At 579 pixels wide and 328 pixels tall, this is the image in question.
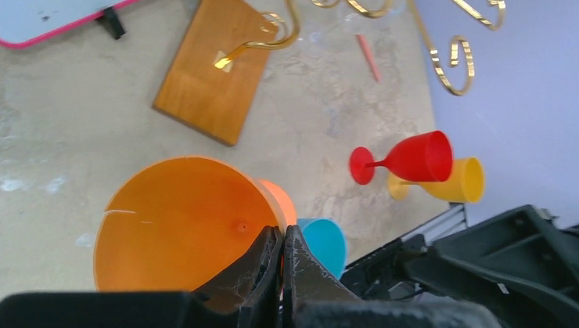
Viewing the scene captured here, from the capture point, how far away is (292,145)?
569 mm

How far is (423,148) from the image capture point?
20.19 inches

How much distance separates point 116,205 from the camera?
0.556 ft

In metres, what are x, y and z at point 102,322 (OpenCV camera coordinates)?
(-0.017, 0.015, 0.031)

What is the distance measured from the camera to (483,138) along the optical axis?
77.6 centimetres

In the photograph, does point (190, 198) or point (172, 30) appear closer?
point (190, 198)

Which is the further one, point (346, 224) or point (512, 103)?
point (512, 103)

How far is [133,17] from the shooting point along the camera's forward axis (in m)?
0.440

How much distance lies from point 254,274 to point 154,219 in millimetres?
117

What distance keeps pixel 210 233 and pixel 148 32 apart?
35.5 cm

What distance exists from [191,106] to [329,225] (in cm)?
23.9

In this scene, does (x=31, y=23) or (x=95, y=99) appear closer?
(x=31, y=23)

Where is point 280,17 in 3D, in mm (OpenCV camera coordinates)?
(-14, -245, 573)

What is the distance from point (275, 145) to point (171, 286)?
38.2 centimetres

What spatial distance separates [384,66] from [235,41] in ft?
1.204

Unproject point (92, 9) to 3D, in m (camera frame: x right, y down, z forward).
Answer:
(-0.219, -0.172, 0.384)

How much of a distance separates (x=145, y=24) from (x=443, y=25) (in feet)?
2.220

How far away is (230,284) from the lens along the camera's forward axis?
81mm

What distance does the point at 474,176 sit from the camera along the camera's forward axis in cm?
59.4

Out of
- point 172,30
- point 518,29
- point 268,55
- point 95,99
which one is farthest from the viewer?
point 518,29

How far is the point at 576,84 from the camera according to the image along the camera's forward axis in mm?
626

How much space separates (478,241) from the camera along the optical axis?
241 mm

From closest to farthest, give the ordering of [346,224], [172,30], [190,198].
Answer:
[190,198]
[172,30]
[346,224]
